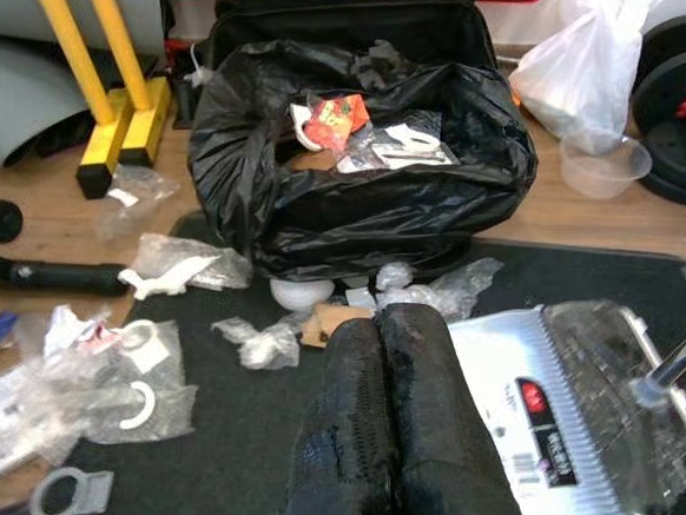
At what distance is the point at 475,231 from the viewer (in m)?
0.710

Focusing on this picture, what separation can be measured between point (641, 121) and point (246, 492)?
1024 millimetres

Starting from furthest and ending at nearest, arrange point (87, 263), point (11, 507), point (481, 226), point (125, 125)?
point (125, 125) → point (87, 263) → point (481, 226) → point (11, 507)

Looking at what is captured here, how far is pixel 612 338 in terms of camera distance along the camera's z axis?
0.527 m

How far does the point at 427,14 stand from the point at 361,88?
17.8 cm

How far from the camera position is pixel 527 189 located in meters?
0.689

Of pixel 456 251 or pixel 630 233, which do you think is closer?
pixel 456 251

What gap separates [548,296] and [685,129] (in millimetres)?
513

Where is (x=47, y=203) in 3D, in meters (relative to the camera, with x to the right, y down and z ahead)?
(-0.561, -0.103, 0.927)

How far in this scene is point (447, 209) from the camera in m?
0.689

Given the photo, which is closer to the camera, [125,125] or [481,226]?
[481,226]

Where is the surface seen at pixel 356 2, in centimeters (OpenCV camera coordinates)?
(2.4, -43.3, 81.1)

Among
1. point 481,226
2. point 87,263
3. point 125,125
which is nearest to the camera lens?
point 481,226

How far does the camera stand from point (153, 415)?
0.633 metres

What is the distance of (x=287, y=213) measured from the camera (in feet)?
2.248

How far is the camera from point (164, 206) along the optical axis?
2.962 ft

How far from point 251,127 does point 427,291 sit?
35.7cm

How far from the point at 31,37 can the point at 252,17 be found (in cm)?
43.7

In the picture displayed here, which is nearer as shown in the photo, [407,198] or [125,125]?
[407,198]

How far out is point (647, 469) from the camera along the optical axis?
0.451 metres

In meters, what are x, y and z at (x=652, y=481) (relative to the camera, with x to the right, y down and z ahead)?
(0.290, 0.210, 0.445)

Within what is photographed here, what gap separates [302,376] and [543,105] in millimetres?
778

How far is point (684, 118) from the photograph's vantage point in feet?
3.147
